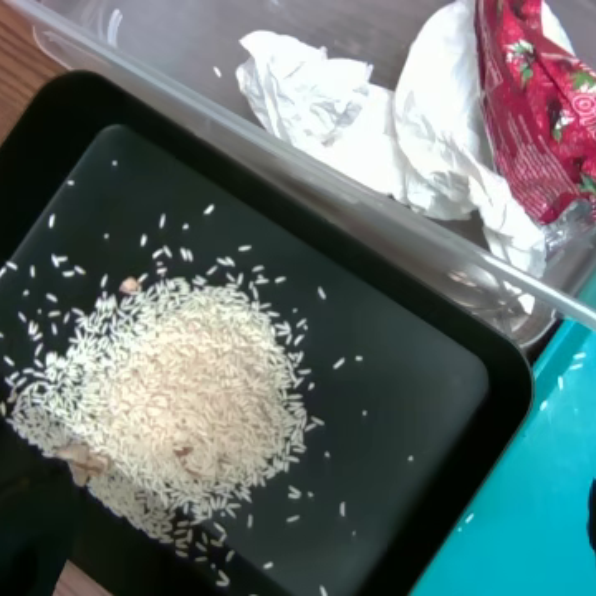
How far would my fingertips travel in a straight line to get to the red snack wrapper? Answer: approx 6.9 inches
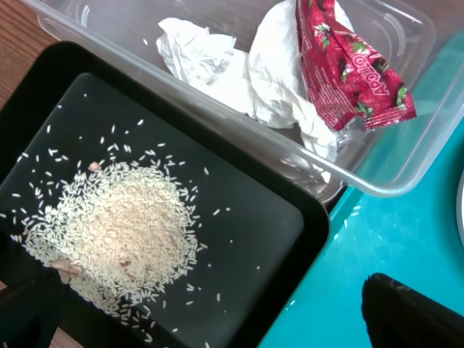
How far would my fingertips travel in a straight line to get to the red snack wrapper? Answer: approx 6.9 inches
